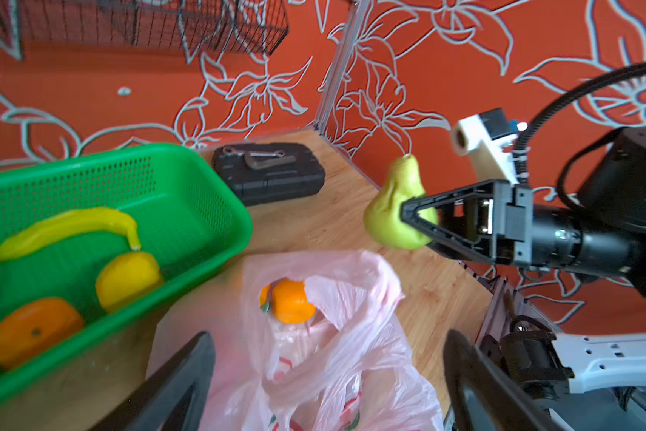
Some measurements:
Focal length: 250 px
[request] Which side of the yellow fruit near <131, 277>, left or right from the camera's view, is nearer to the green fruit near <395, 234> for a hand to reach in?
[reply] Right.
[request] If the green fruit near <395, 234> and the yellow fruit near <131, 277> swapped places, on which side of the green fruit near <395, 234> would the yellow fruit near <131, 277> then be in the image, right or left?
[reply] Right.
